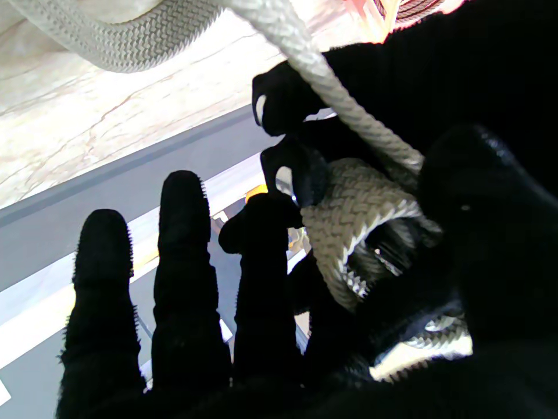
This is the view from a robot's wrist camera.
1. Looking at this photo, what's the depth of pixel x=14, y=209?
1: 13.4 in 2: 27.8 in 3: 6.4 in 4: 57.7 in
1
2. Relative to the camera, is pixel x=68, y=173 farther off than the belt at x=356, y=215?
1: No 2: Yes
2
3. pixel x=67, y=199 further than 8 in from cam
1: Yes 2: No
1
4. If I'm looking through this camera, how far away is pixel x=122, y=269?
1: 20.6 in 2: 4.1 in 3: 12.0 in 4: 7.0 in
2
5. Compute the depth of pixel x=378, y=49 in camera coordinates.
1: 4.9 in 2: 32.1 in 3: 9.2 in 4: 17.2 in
1
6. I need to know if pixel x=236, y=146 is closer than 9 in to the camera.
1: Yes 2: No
2
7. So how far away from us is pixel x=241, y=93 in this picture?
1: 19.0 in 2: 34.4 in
1
